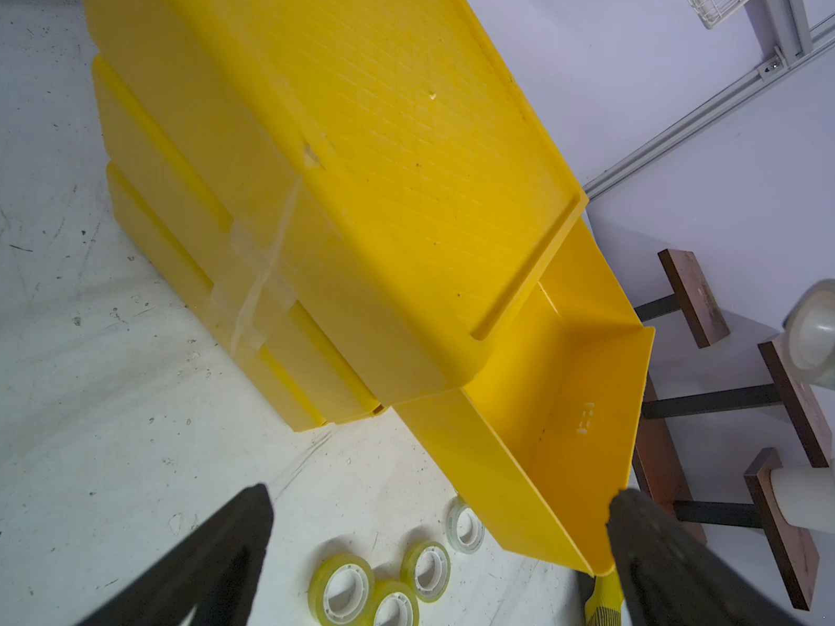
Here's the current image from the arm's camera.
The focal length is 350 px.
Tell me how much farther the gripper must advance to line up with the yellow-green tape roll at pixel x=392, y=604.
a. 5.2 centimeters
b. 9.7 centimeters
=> b. 9.7 centimeters
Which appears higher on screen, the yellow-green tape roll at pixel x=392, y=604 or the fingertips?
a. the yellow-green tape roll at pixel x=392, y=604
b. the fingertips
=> b. the fingertips
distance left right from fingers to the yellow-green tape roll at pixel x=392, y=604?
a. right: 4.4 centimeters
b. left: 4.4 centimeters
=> b. left: 4.4 centimeters
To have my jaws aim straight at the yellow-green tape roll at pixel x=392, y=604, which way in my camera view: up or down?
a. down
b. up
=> a. down
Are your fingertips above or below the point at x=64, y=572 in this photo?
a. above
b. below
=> a. above
